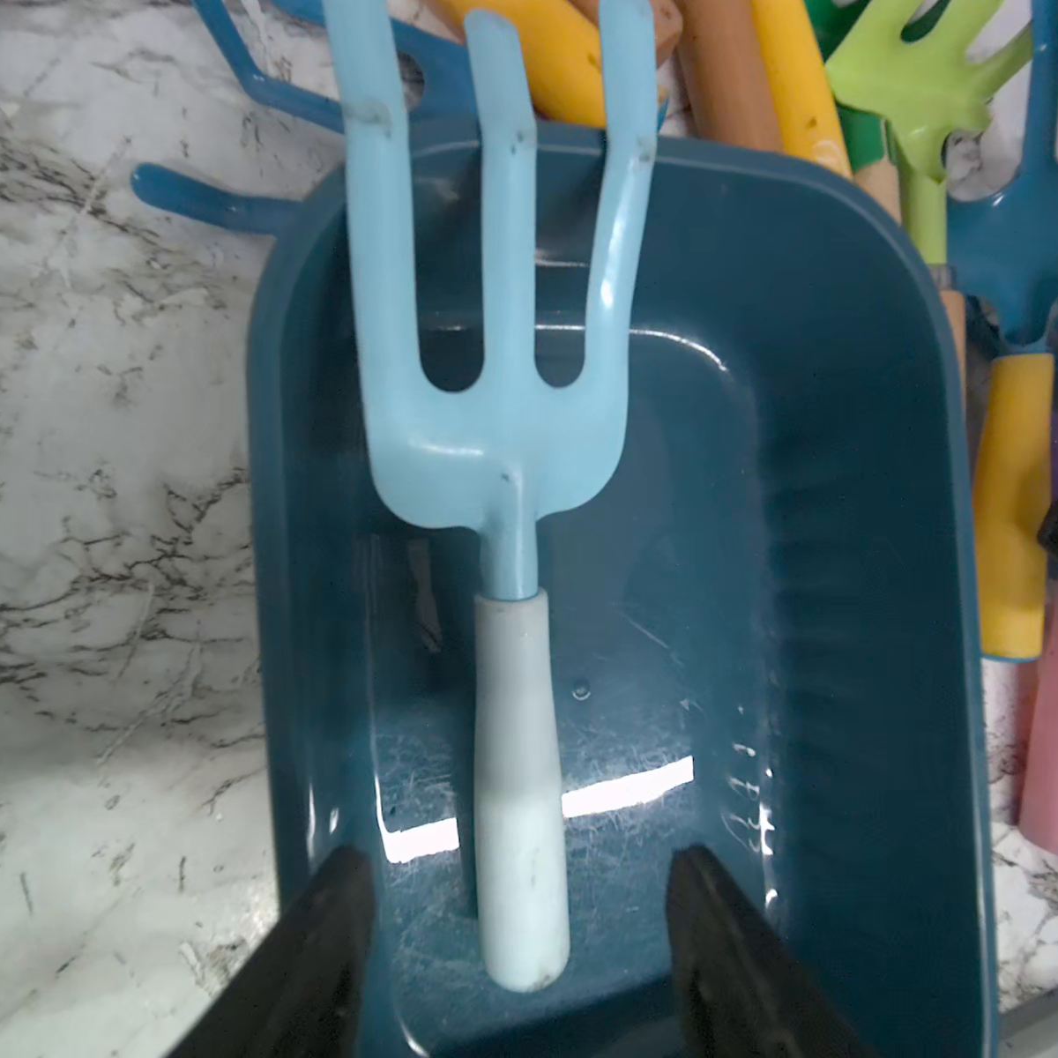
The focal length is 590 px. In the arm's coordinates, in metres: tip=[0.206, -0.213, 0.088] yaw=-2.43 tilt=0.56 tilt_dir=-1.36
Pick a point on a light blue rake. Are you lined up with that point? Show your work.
Light blue rake: pixel (511, 441)
Spot straight below the gripper: (433, 735)
Error right in the image ≈ 0.008 m
Error up in the image ≈ 0.070 m
Image right, in the arm's axes = (cos(yaw), sin(yaw)) = (cos(-2.43), sin(-2.43)) = (-0.757, -0.653)
Image up, in the arm's axes = (-sin(yaw), cos(yaw)) = (0.653, -0.757)
Move = error right × image right + error up × image up = 0.008 × (-0.757, -0.653) + 0.070 × (0.653, -0.757) = (0.040, -0.058) m
Target = tip + move = (0.206, -0.213) + (0.040, -0.058) = (0.246, -0.271) m
Length of the move = √(0.040² + (-0.058)²) = 0.070 m
Lined up (within 0.02 m)? 0.070 ≥ 0.02, so no
